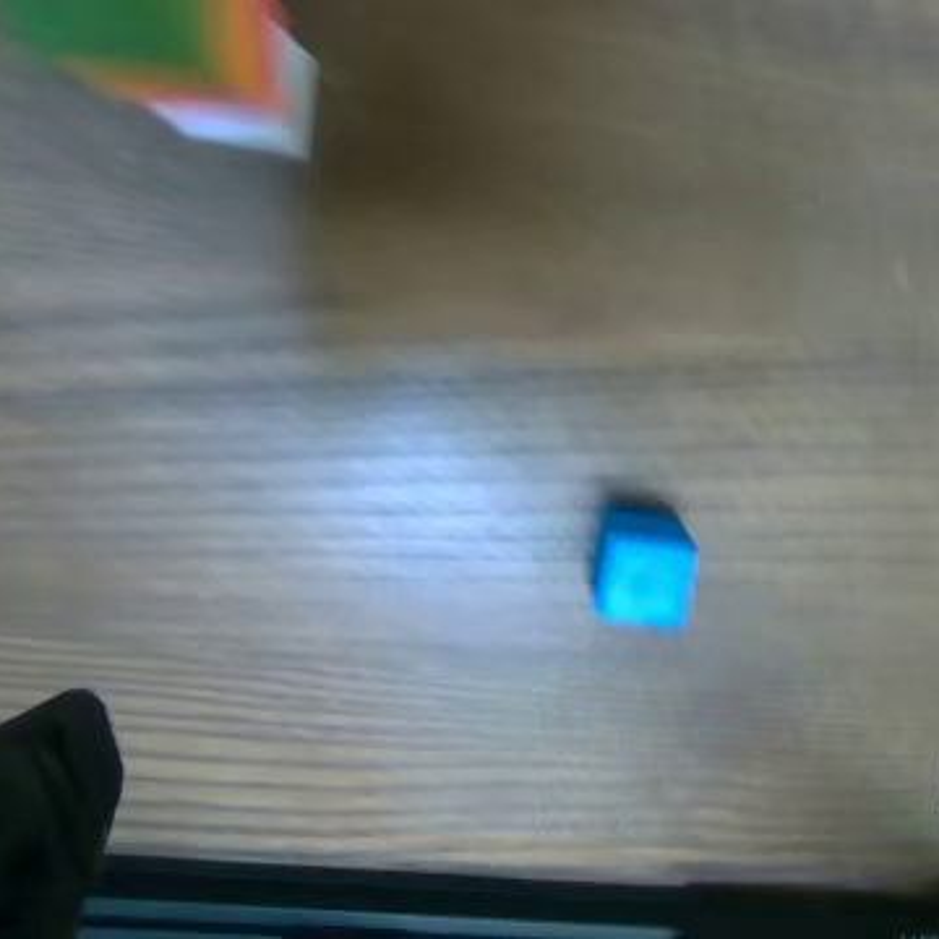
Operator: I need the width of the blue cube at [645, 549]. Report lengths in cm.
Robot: Looks like 2.8 cm.
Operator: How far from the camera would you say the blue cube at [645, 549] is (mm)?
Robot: I'd say 245 mm.
